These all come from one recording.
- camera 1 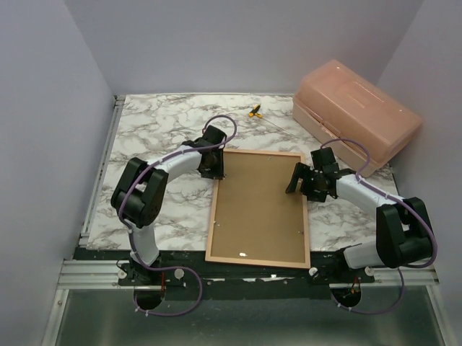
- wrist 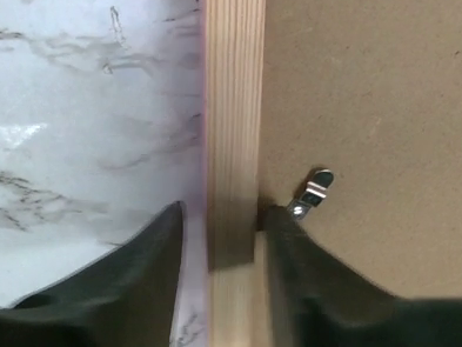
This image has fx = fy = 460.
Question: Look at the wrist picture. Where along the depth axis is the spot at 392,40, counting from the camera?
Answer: 0.140m

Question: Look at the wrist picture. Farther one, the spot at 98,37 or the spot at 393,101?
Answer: the spot at 393,101

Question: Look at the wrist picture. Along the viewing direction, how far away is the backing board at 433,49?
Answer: 0.143m

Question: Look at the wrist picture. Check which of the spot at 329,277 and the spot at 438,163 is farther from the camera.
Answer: the spot at 438,163

